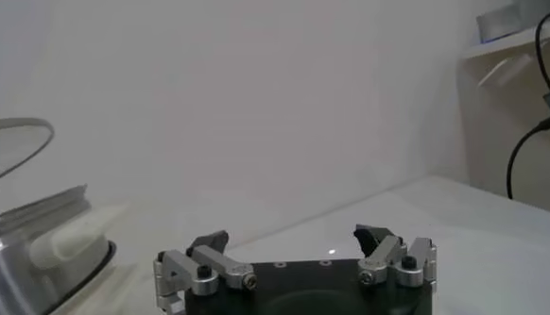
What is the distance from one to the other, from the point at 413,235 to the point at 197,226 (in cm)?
38.9

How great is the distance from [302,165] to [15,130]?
1.705ft

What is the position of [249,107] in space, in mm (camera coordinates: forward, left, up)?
(571, 46, 92)

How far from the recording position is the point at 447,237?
362 mm

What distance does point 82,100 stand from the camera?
0.55 meters

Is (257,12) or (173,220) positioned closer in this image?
(257,12)

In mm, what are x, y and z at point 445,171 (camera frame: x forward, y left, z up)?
(622, -343, -28)

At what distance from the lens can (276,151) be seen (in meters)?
0.59

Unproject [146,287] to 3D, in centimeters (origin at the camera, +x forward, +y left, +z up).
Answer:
(56.8, 23.9, -24.0)

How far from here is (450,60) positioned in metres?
0.58

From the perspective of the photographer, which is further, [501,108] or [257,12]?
[501,108]

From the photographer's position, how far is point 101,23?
0.53 metres

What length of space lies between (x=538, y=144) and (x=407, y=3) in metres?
0.35

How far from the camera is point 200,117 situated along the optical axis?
1.864 feet

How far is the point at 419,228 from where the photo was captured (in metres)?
0.45

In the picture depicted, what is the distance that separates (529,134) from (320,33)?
14.03 inches

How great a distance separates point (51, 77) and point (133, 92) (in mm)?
141

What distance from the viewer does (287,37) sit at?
55.2 cm

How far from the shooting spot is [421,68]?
57.7 cm

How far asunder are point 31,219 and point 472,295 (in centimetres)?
38.1
